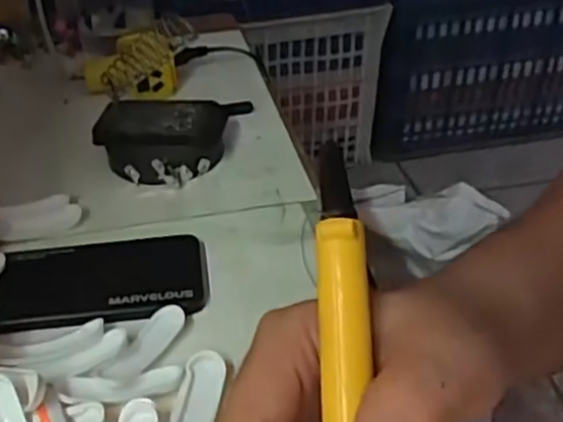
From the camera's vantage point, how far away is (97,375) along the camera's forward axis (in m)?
0.40

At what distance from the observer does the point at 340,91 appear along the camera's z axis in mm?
1616

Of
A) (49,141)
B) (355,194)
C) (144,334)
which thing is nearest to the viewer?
(144,334)

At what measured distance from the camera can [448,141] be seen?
5.814ft

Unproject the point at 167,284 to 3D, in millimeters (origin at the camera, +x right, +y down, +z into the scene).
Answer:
(-73, 47, 452)

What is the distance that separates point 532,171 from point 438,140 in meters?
0.22

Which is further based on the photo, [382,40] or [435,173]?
[435,173]

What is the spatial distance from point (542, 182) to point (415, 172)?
280 millimetres

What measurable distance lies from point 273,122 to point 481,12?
3.639 feet

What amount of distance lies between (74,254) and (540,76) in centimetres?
149.5

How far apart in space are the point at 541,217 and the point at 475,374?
15.0 centimetres

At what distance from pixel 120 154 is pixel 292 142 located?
14.5cm

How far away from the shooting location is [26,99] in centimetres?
70.0

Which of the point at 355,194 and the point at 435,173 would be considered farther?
the point at 435,173

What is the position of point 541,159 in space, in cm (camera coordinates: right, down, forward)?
(62.2, -12.3, 181.8)

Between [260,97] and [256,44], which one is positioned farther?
[256,44]

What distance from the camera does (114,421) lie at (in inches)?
15.04

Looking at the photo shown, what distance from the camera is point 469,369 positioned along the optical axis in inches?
8.44

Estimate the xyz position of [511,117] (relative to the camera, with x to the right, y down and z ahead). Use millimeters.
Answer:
(549, -225, 1804)

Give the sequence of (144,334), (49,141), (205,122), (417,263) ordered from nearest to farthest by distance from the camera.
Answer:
(144,334), (205,122), (49,141), (417,263)

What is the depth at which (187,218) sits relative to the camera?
0.53m

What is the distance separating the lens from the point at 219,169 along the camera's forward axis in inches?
22.95

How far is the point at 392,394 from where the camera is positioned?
204mm
